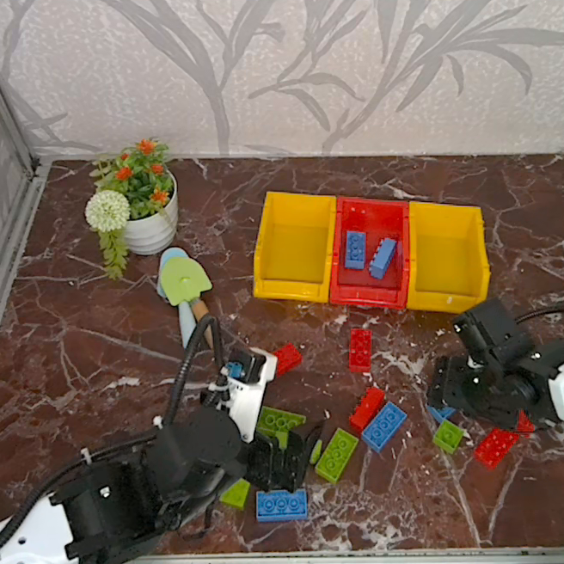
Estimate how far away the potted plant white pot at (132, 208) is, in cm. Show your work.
Real size ≈ 14.8 cm
Endpoints: (88, 224), (177, 192)
Size in the image = √((177 - 88)² + (224 - 192)²) = 95 px
Focal length ≈ 630 px
Depth = focal length × real size / size in the image = 630 × 14.8 / 95 = 98.1 cm
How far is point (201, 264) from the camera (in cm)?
106.6
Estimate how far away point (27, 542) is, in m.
0.517
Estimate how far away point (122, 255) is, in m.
0.969
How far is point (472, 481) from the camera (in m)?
0.850
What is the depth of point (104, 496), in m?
0.562
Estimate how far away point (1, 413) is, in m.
0.913
